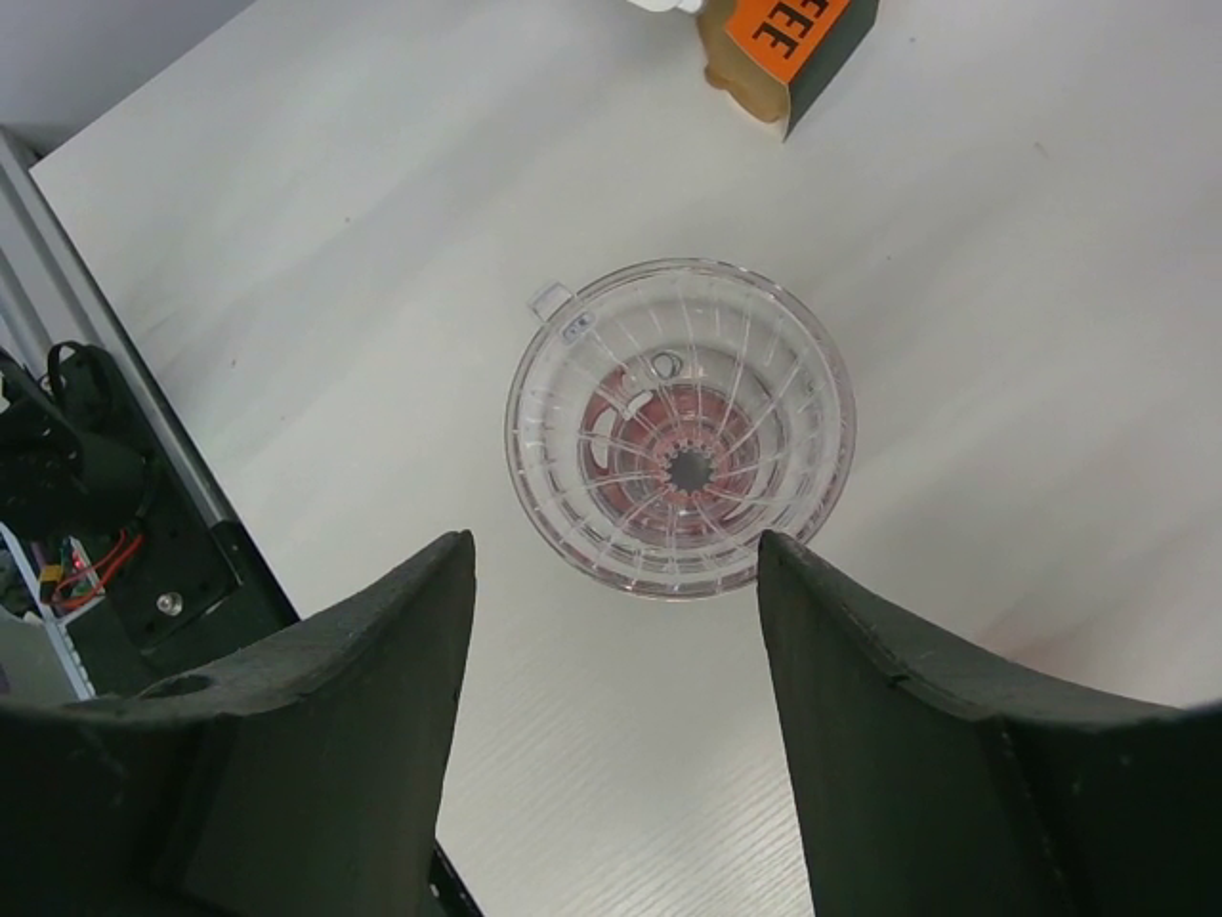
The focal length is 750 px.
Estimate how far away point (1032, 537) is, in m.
0.400
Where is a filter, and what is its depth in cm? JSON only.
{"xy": [680, 425], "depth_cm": 28.6}
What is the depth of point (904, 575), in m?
0.404
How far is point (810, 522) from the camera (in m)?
0.218
